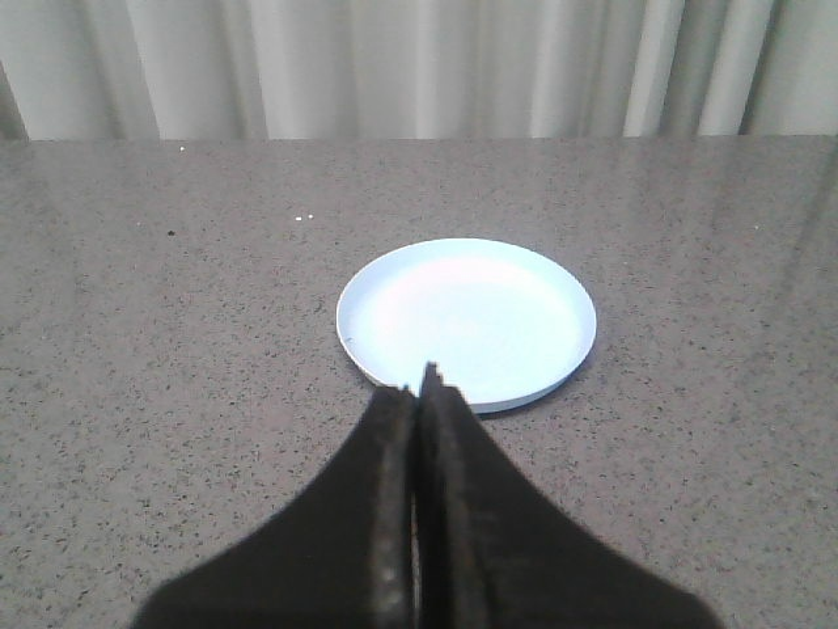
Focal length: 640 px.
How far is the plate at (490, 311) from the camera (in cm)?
46.3
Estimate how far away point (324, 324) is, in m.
0.478
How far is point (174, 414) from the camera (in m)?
0.409
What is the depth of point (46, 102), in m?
0.727
